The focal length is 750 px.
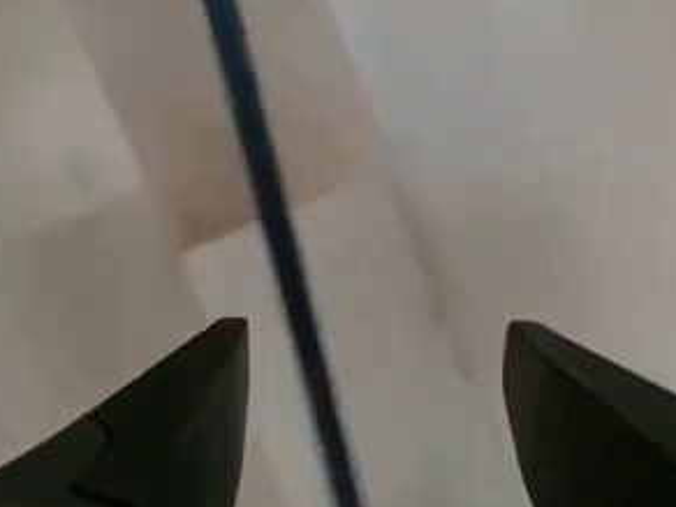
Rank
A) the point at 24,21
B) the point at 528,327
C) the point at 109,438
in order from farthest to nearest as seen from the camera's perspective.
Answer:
the point at 24,21 → the point at 528,327 → the point at 109,438

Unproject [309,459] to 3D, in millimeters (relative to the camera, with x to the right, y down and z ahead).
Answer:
(-6, 43, 158)

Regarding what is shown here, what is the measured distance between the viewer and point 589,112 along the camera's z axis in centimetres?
15.3

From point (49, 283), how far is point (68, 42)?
0.157 ft

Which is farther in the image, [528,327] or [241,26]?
[241,26]

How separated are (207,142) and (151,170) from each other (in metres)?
0.01

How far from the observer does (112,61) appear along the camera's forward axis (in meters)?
0.14

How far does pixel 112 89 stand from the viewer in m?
0.15

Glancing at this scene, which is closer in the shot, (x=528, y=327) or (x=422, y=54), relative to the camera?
(x=528, y=327)

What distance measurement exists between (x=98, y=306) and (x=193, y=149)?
0.04 m

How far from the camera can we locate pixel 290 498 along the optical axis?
15.8cm

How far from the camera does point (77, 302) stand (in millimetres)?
150

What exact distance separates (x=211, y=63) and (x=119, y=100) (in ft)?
0.07

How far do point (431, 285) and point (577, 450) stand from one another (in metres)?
0.07

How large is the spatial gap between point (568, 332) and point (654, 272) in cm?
2.2

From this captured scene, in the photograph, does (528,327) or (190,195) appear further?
(190,195)

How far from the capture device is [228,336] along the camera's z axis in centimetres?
9.8

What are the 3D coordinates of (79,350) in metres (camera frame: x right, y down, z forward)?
(-0.052, 0.020, 0.152)

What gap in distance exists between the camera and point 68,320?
0.15 meters

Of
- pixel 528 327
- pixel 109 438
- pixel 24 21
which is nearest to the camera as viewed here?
pixel 109 438

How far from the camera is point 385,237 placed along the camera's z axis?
15.3cm

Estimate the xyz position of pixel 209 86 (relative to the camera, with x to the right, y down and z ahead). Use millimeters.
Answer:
(-26, -33, 147)

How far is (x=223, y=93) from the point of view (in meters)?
0.15
